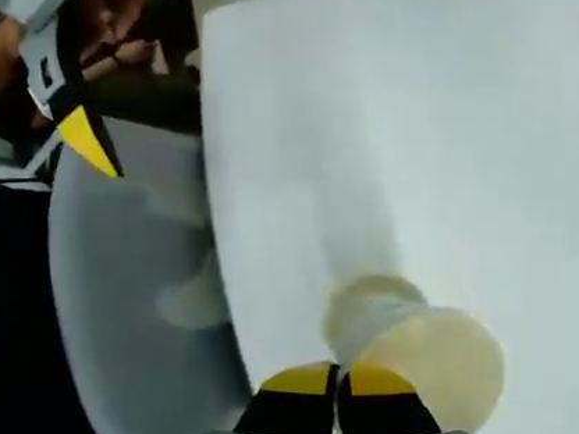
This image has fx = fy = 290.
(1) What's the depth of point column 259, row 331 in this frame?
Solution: It's about 29.6 cm away.
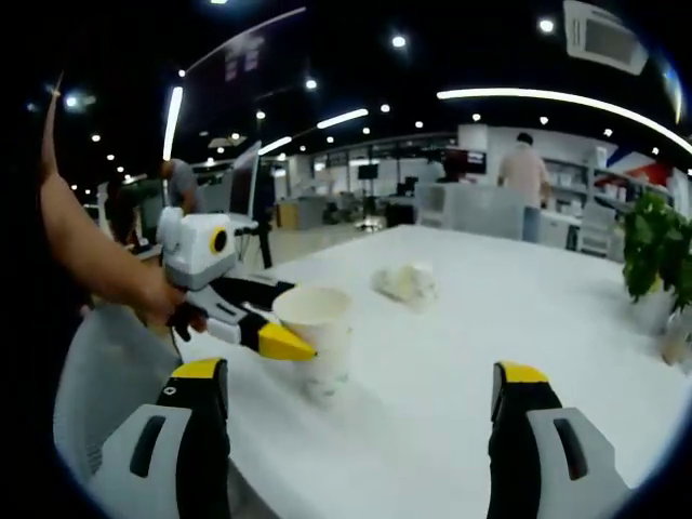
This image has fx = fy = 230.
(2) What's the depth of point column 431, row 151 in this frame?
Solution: It's about 501.9 cm away.
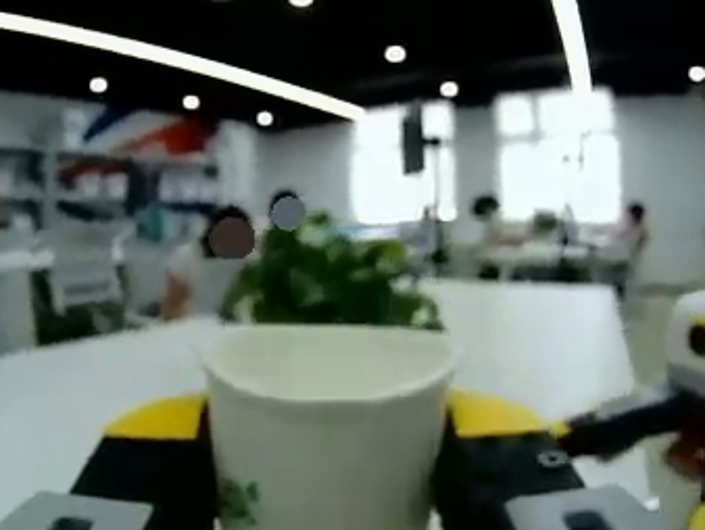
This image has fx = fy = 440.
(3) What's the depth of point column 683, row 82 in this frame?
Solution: It's about 399.2 cm away.
